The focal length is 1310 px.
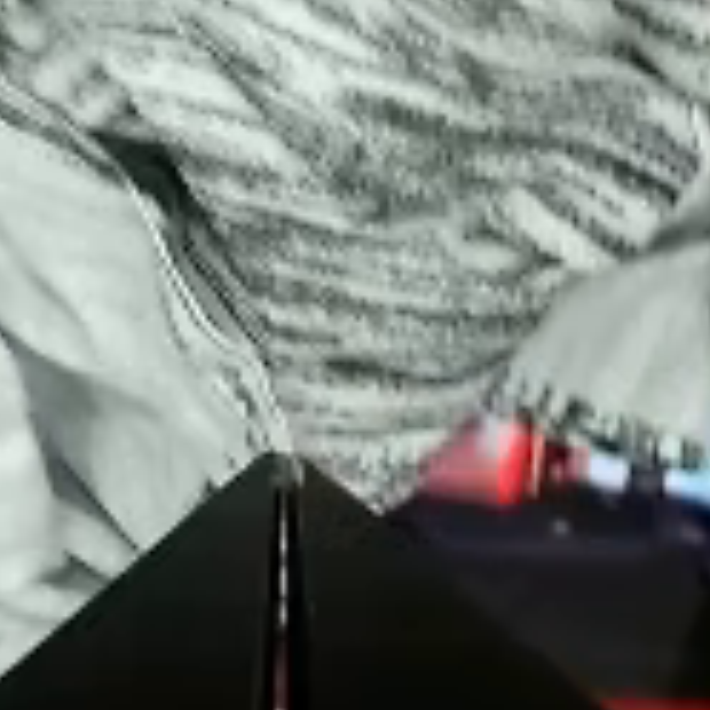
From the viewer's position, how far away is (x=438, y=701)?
0.323 feet

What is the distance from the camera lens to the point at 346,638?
11.3cm

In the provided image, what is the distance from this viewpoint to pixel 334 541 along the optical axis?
14.1 centimetres

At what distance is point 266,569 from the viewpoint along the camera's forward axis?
0.414 ft

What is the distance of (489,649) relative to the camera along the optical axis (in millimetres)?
106

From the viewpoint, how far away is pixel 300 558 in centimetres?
13.6

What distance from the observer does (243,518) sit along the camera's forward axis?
5.24 inches

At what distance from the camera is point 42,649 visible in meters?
0.102
